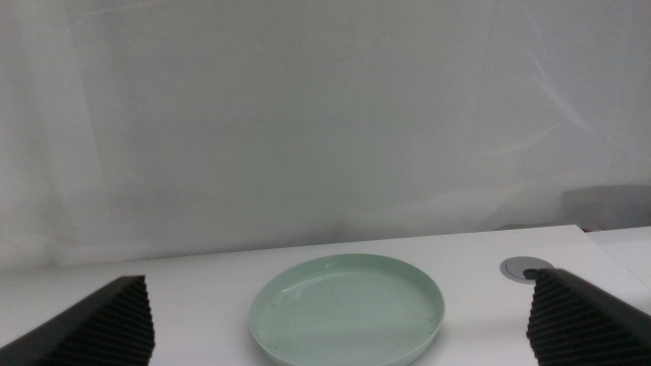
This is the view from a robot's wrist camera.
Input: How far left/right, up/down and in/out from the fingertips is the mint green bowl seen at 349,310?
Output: 18 millimetres right, 203 millimetres down, 287 millimetres forward
